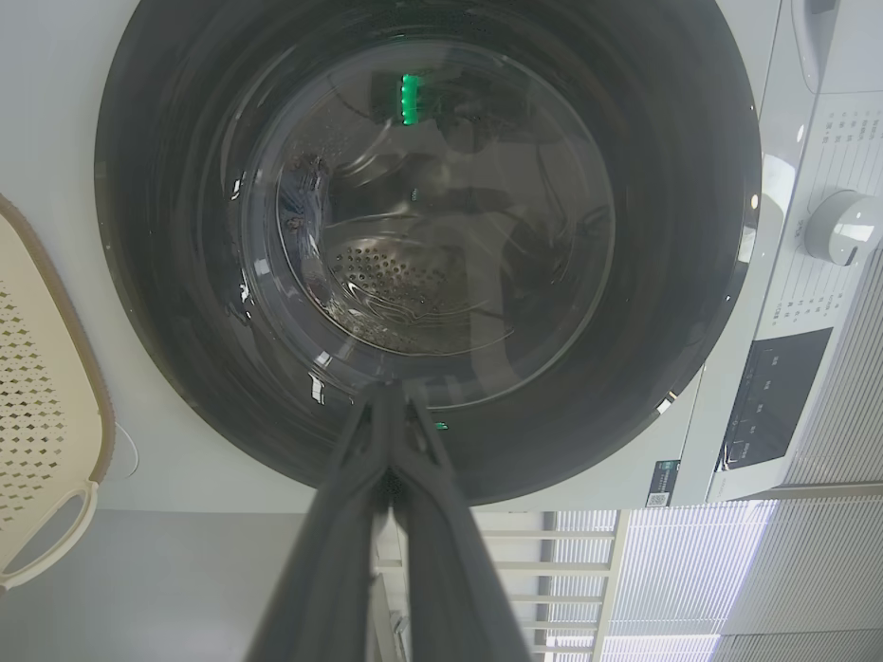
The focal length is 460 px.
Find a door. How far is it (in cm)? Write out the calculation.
Position in the image: (174, 292)
Edges: (102, 242), (744, 242)
Apparent size = 744 - 102 = 642 px
Real size ≈ 47.6 cm
Distance from the camera = focal length · real size / apparent size = 460 · 47.6 / 642 = 34.1 cm
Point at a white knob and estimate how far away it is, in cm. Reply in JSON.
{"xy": [842, 226], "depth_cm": 33.8}
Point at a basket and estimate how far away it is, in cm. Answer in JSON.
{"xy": [70, 331], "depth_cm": 42.8}
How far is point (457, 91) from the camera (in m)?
0.336
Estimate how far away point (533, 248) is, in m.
0.381
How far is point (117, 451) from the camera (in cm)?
51.4
